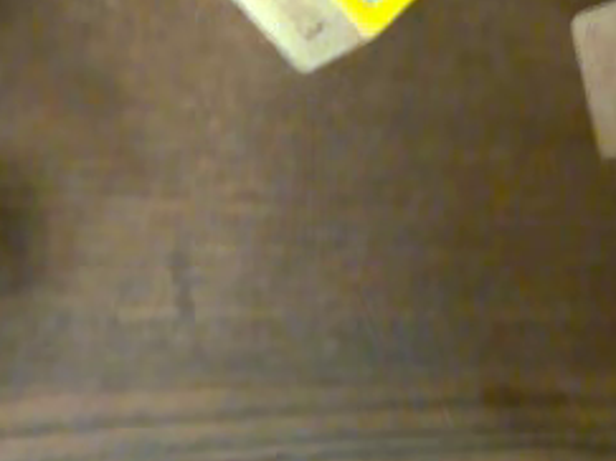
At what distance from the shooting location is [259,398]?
0.147 m

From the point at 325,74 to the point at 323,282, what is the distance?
38 mm

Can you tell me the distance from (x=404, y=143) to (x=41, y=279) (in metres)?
0.069

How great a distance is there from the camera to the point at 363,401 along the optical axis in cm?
15.3

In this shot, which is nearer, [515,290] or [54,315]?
[54,315]

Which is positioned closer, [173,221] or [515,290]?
[173,221]

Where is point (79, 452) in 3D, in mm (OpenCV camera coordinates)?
(-37, 36, 137)

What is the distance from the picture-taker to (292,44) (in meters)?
0.144

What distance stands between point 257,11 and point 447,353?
7.3 cm

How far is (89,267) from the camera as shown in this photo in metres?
0.138

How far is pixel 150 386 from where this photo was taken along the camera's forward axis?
0.462ft

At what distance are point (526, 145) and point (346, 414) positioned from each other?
0.213 feet

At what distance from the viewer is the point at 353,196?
0.153 meters

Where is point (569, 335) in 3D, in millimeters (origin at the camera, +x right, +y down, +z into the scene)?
(55, 22, 169)

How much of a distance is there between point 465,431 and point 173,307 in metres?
0.063

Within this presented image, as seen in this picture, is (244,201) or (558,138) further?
(558,138)

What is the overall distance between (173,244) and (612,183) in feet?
0.309

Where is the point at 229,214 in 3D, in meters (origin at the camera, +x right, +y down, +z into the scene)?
(-0.013, -0.003, 0.146)

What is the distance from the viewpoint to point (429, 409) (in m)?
0.158

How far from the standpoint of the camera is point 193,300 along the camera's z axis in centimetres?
14.3

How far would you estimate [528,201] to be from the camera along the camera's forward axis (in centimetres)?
16.6
